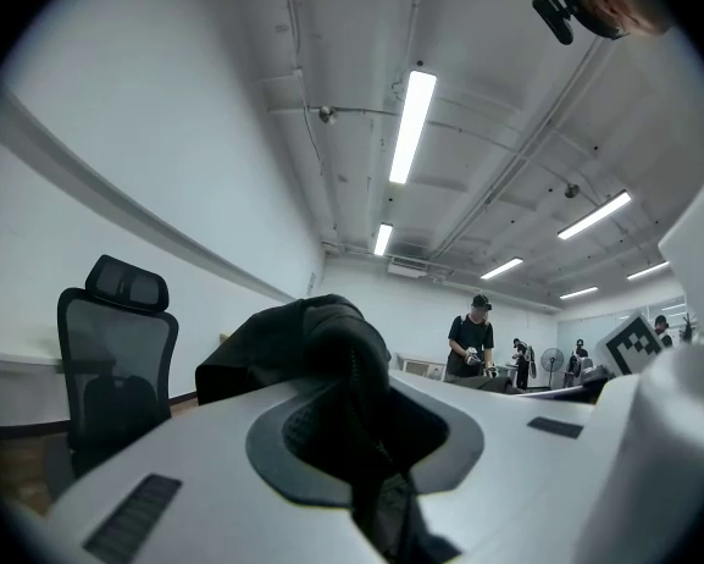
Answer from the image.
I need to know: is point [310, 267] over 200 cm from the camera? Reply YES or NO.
YES.
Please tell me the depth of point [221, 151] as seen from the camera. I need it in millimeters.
Around 1101 mm.
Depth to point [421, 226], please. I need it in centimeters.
Around 332.8 cm.
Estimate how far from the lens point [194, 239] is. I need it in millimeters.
Around 1144 mm.
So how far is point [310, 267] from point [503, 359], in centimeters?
Around 555.6 cm.
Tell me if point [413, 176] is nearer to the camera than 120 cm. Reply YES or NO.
NO.
